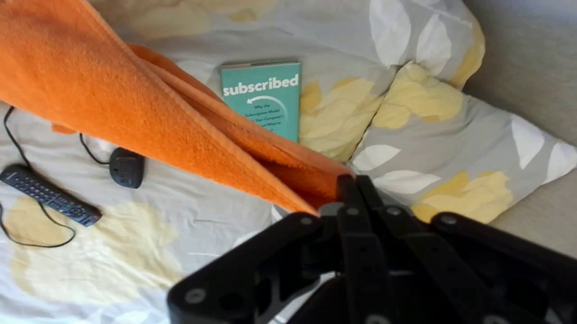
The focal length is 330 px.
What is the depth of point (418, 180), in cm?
75.6
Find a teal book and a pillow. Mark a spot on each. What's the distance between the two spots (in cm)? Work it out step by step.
Teal book: at (261, 84), depth ≈ 68.2 cm
Pillow: at (451, 153), depth ≈ 73.1 cm
Gap in the image plane ≈ 43.9 cm
Depth gap = 73.1 − 68.2 = 4.9 cm
Straight-line distance = √(gap in the image plane² + depth gap²) = √(43.9² + 4.9²) = 44.2 cm
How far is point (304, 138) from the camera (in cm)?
81.0
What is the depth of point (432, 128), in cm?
73.1
